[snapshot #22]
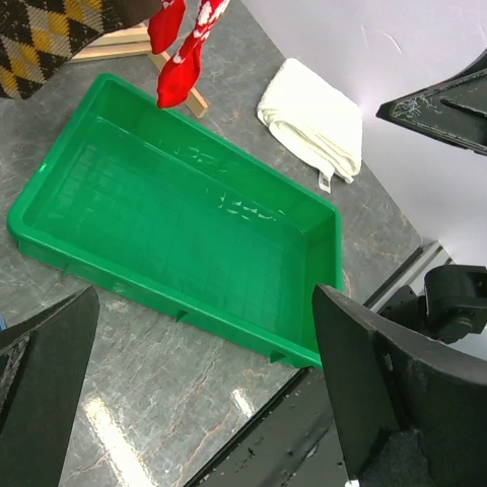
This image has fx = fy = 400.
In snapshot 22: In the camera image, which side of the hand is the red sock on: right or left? left
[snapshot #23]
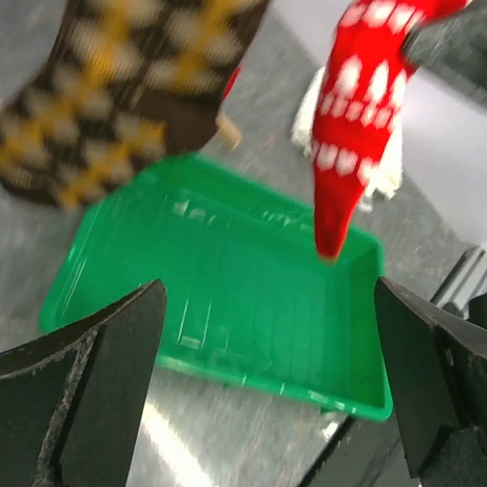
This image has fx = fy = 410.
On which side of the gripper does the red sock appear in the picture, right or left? right
